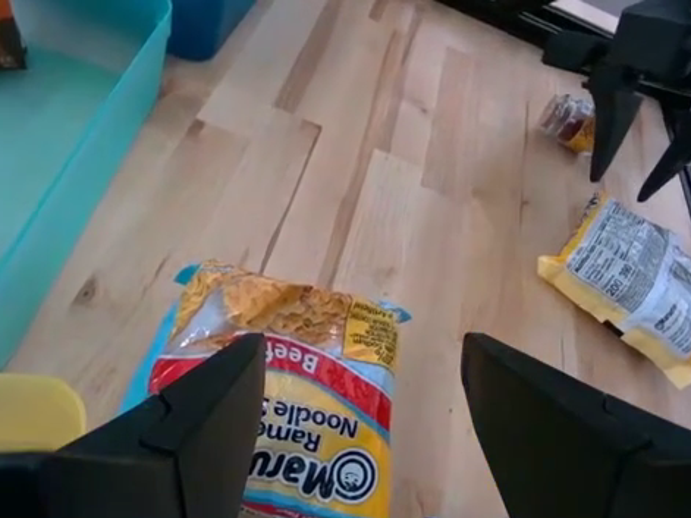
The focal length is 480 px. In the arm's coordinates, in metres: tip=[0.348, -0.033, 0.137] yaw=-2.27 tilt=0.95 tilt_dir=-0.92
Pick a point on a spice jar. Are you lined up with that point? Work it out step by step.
Spice jar: pixel (565, 123)
Going straight down, the gripper lands at: (276, 449)
Gap right in the image ≈ 0.254 m
Gap up in the image ≈ 0.296 m
Image right, in the arm's axes = (cos(yaw), sin(yaw)) = (cos(-2.27), sin(-2.27)) = (-0.644, -0.765)
Image up, in the arm's axes = (-sin(yaw), cos(yaw)) = (0.765, -0.644)
Move = gap right · image right + gap up · image up = 0.254 · (-0.644, -0.765) + 0.296 · (0.765, -0.644) = (0.063, -0.385) m
Target = tip + move = (0.348, -0.033) + (0.063, -0.385) = (0.411, -0.418) m
Distance to move = √(0.063² + (-0.385)²) = 0.390 m
Lined up (within 0.02 m)? 0.390 ≥ 0.02, so no
